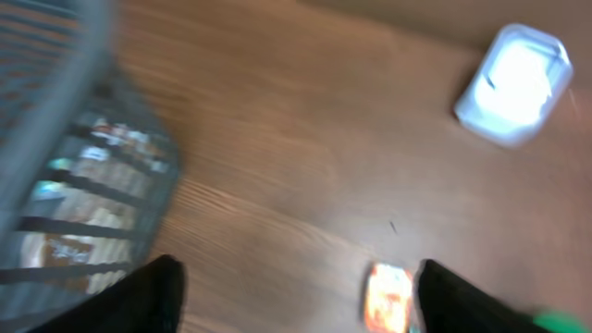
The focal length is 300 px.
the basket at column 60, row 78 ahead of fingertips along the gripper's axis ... 4.7 inches
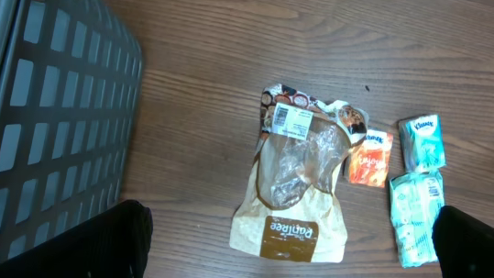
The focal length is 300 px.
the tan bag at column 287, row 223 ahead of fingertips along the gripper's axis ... 8.1 inches
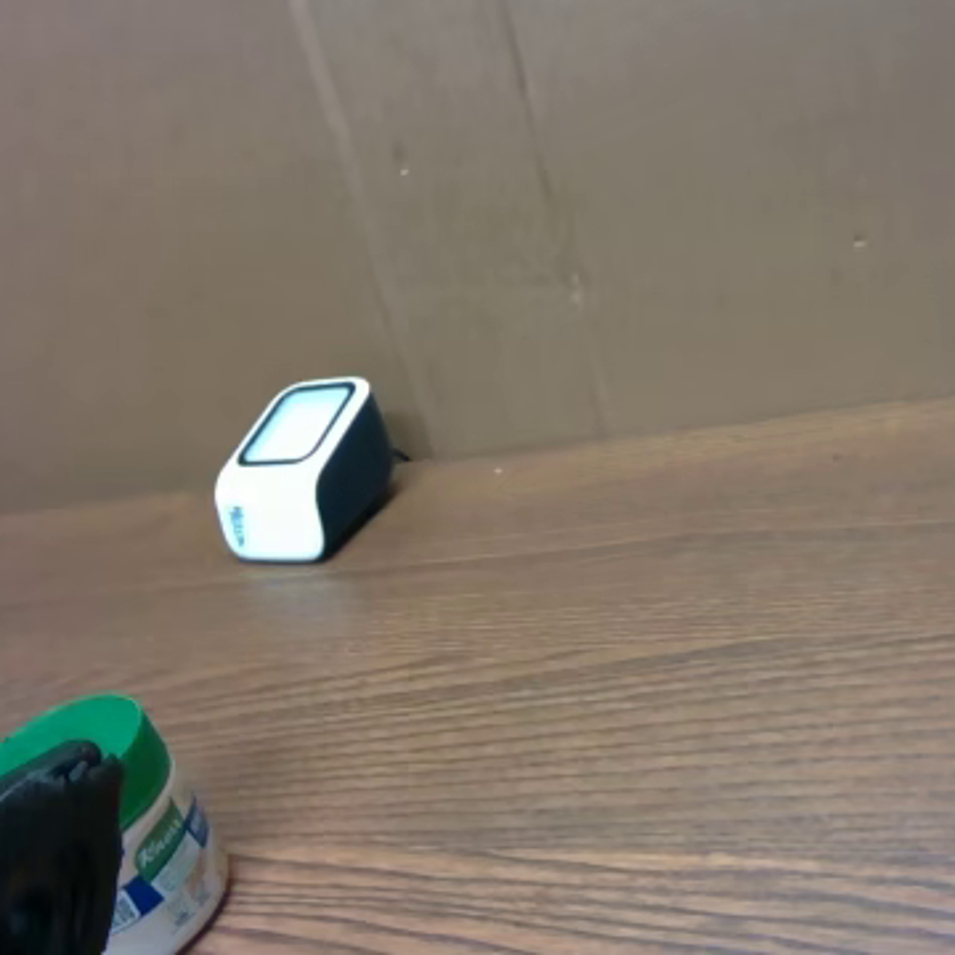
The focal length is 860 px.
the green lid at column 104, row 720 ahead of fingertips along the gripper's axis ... 6.9 inches
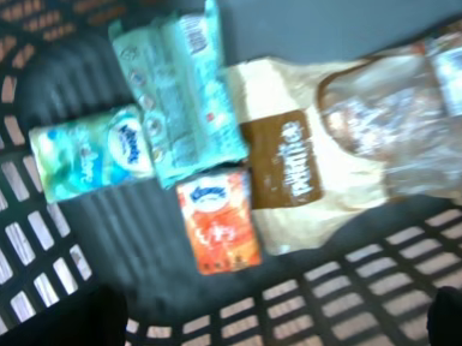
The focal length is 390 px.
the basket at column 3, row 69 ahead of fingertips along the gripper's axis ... 7.0 inches
